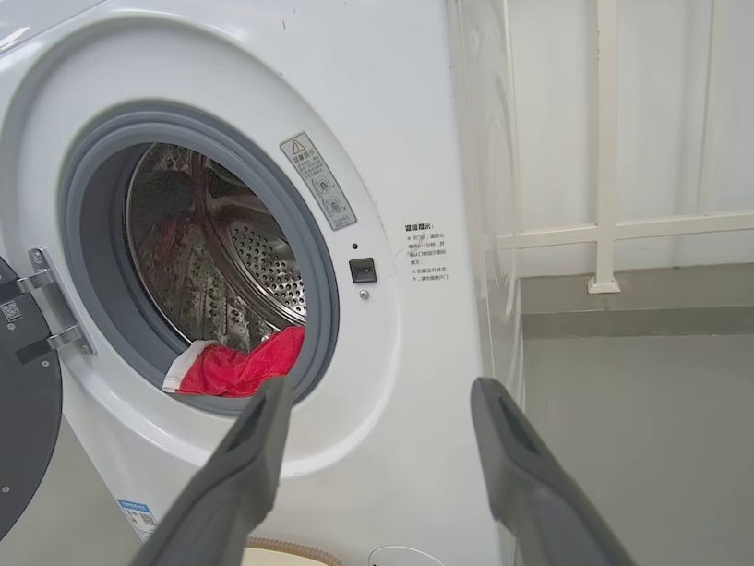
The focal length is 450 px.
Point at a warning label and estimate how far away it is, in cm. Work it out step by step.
Location: (307, 162)
Edge pixels: (292, 138), (347, 225)
Apparent size = sqrt((347 - 292)**2 + (225 - 138)**2) = 103 px
True size ~ 7.8 cm
Distance = focal length * true size / apparent size = 450 * 7.8 / 103 = 34.1 cm
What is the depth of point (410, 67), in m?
0.280
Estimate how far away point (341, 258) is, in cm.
37.4
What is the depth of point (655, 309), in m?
0.880
